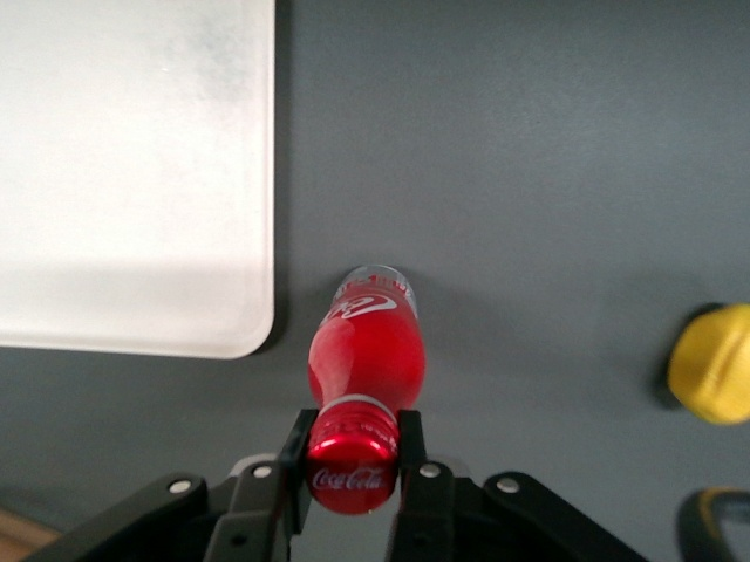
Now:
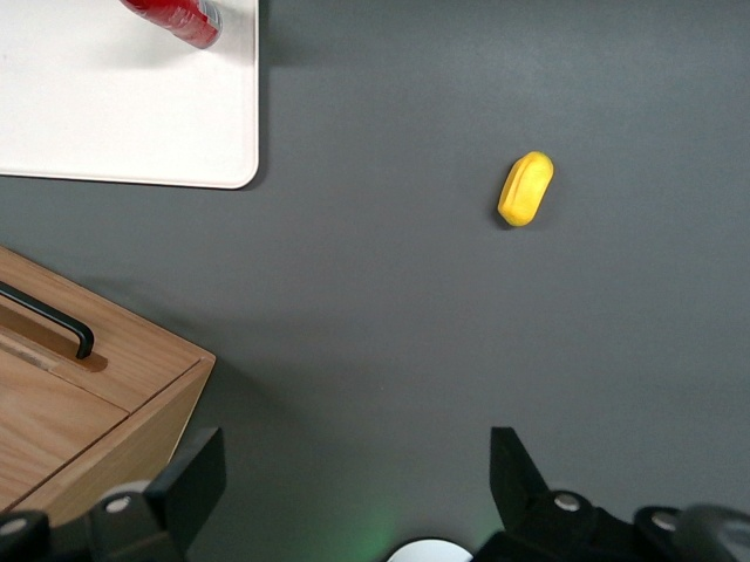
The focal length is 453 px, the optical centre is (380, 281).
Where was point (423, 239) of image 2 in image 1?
[542, 426]
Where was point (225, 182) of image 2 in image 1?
[217, 344]
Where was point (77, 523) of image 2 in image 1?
on the gripper
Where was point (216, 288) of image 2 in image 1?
hidden
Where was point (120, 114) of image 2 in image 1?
[29, 233]
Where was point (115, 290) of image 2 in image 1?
[33, 507]
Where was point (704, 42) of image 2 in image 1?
out of view
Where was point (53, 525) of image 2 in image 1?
on the gripper
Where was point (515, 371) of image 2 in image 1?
out of view
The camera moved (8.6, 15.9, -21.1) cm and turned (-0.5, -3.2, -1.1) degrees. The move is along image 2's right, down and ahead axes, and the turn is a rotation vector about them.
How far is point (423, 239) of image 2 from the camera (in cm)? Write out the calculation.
In image 1: (542, 426)
Lens distortion: small
Corrected for the turn = (542, 426) rotated by (0.5, 3.2, 1.1) degrees = (568, 428)
Shift in y = 428 - 239 = 189 px
Pixels from centre = 428 - 281 = 147 px
Depth = (focal length * move down - pixels from centre * move ahead) / shift = (453 * 15.9 - 147 * (-21.1)) / 189 = (7202.7 - (-3101.7)) / 189 = 10304.4 / 189 = 54.5 cm
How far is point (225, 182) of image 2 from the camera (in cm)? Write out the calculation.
In image 1: (217, 344)
Lens distortion: small
Corrected for the turn = (217, 344) rotated by (0.5, 3.2, 1.1) degrees = (244, 336)
Shift in y = 336 - 182 = 154 px
Pixels from centre = 336 - 281 = 55 px
Depth = (focal length * move down - pixels from centre * move ahead) / shift = (453 * 15.9 - 55 * (-21.1)) / 154 = (7202.7 - (-1160.5)) / 154 = 8363.2 / 154 = 54.3 cm
